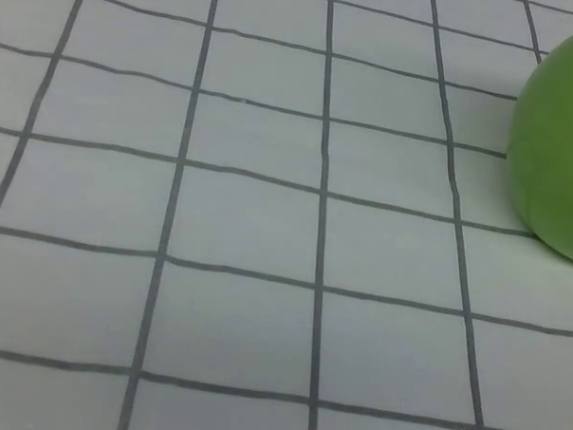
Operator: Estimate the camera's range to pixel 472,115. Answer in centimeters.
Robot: 32.9 centimeters from the camera.
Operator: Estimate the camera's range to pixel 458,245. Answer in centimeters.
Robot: 27.8 centimeters from the camera.
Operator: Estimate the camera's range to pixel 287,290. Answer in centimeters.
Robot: 24.8 centimeters from the camera.
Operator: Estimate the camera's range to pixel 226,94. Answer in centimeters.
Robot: 30.2 centimeters from the camera.
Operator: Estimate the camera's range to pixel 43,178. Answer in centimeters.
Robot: 25.6 centimeters from the camera.
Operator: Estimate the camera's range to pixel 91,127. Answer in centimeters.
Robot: 27.5 centimeters from the camera.
